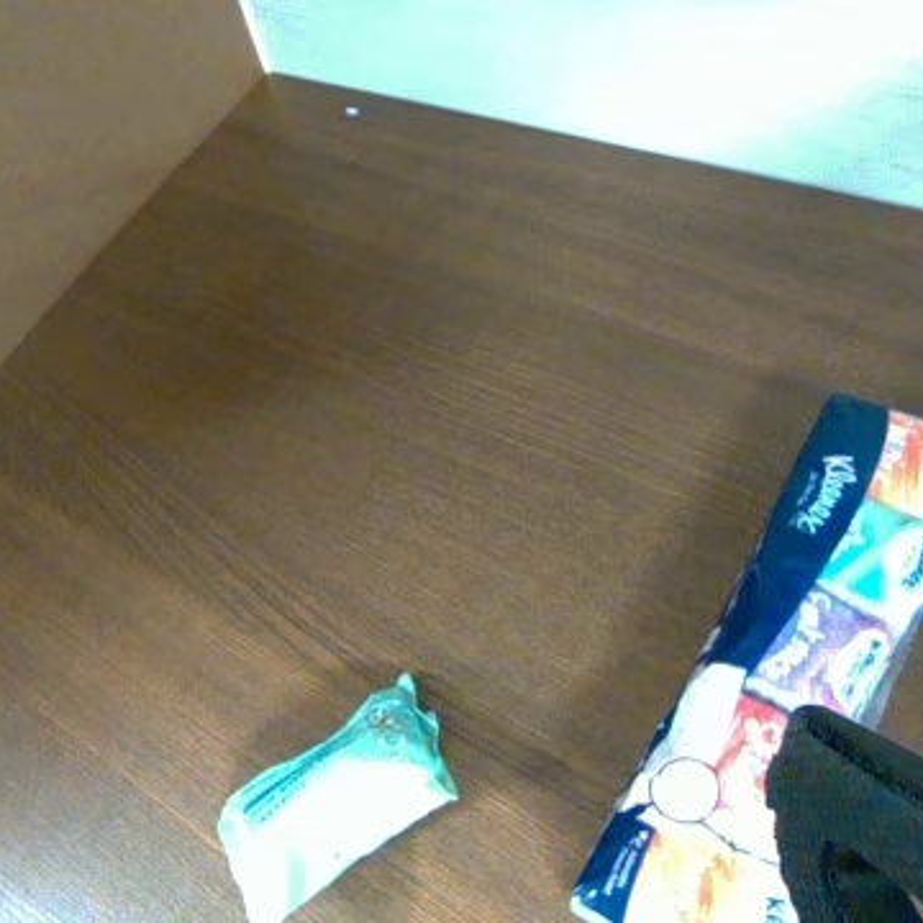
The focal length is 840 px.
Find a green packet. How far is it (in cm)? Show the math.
Location: (329, 803)
Endpoints: (235, 871), (437, 730)
Apparent size = √((437 - 235)² + (871 - 730)²) = 246 px
Physical size ≈ 11.2 cm
Distance from the camera = focal length × physical size / apparent size = 840 × 11.2 / 246 = 38.2 cm
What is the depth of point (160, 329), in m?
0.611
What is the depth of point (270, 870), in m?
0.369
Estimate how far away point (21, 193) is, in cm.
58.7
